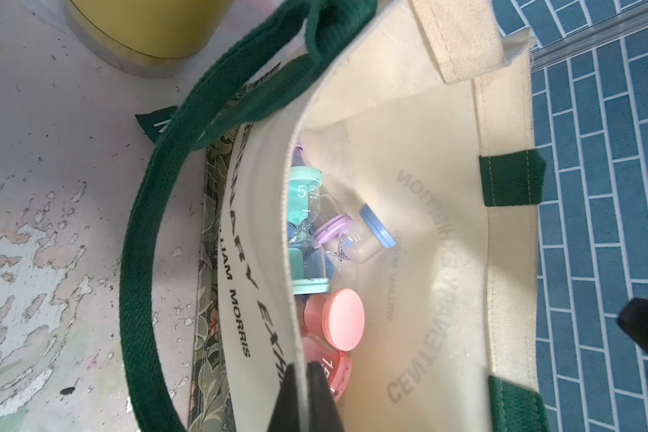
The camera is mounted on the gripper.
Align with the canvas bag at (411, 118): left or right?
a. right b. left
a.
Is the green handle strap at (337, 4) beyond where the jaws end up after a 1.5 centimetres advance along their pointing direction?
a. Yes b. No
a.
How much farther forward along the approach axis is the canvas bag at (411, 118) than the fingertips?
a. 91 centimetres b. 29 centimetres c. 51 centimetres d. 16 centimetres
d.
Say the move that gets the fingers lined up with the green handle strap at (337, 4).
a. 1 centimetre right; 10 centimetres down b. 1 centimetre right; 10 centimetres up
b.
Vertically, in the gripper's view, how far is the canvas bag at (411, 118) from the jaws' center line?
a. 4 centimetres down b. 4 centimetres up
b.
